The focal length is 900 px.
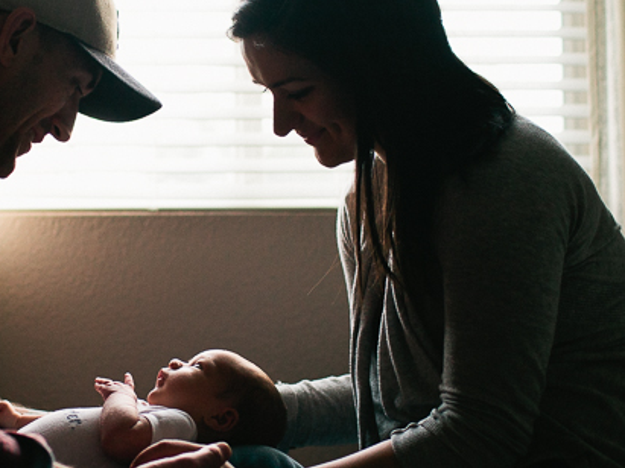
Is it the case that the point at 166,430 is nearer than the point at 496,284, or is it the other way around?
the point at 496,284

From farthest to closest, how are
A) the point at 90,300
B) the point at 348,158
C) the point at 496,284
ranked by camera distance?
the point at 90,300, the point at 348,158, the point at 496,284

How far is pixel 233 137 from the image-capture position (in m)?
2.20

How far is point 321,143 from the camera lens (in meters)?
1.31

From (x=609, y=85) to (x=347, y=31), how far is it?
141 cm

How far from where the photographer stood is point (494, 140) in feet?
3.58

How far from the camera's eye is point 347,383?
1577 mm

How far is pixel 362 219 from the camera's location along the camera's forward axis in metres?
1.24

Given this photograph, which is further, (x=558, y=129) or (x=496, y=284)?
(x=558, y=129)

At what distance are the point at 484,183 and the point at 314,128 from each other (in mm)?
320

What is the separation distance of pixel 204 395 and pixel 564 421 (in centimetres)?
62

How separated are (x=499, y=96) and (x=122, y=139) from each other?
120 centimetres

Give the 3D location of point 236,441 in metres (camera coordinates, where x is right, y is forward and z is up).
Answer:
(-0.13, 1.51, -0.35)

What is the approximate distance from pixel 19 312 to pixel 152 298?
0.32 m

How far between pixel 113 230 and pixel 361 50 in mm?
1118

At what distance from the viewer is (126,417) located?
4.36 ft

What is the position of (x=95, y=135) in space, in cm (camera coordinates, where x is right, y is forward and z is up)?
(-53, 213, 24)

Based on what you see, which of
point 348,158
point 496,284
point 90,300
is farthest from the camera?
point 90,300

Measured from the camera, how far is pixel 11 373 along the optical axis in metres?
2.05

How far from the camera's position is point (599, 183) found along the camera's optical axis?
7.82 ft

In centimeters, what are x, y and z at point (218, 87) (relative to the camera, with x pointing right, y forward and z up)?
(-23, 219, 36)

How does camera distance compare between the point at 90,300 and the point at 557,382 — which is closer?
the point at 557,382

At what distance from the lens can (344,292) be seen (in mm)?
2238
